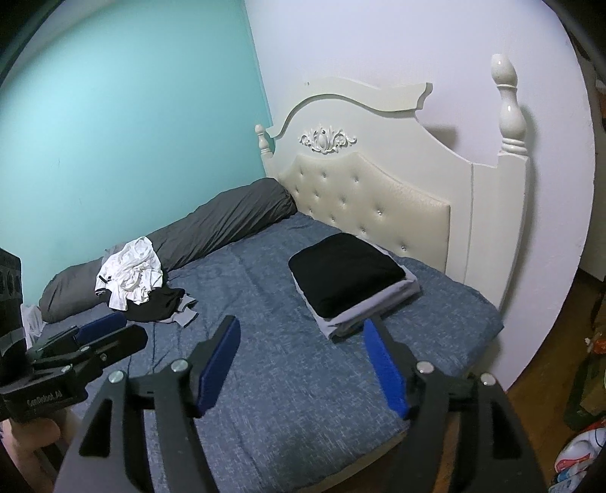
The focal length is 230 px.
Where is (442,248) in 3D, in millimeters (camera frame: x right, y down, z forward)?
(390, -31, 569)

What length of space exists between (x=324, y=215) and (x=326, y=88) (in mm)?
567

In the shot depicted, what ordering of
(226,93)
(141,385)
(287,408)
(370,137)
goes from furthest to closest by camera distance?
(226,93), (370,137), (287,408), (141,385)

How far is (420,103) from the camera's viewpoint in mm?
417

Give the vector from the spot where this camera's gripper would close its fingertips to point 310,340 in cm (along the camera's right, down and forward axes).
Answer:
(1.7, 16.5, 42.9)

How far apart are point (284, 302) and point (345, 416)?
421 mm

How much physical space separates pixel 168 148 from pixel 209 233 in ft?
2.090

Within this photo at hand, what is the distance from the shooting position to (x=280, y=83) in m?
1.039

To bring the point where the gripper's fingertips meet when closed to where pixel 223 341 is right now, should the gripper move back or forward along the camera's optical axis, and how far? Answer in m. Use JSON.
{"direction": "back", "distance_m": 0.034}

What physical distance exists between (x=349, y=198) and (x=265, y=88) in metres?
1.045

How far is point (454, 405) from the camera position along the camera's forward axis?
6.4 cm

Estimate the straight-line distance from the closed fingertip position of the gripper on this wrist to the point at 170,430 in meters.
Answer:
0.093

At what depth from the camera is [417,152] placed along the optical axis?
1.669 feet

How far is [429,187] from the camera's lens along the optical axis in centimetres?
53.2

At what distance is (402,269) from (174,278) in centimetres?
100.5

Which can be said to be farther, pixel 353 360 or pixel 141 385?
pixel 353 360

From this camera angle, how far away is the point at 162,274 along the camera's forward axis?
3.291 ft

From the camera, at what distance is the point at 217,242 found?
115.0cm

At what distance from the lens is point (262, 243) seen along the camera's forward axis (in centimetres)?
111.9

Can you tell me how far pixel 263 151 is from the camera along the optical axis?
1.392 meters

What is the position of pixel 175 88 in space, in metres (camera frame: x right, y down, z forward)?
(-0.781, -1.045, 0.980)

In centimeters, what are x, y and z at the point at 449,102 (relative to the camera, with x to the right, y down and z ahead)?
(38.4, -41.1, 41.7)

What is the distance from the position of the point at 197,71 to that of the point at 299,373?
165.0 cm

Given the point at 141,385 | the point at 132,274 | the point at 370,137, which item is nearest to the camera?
the point at 141,385

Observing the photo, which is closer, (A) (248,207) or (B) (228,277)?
(B) (228,277)

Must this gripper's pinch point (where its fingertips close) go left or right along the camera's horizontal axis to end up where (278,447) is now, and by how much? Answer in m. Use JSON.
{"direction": "left", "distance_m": 0.046}

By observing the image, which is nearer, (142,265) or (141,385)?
(141,385)
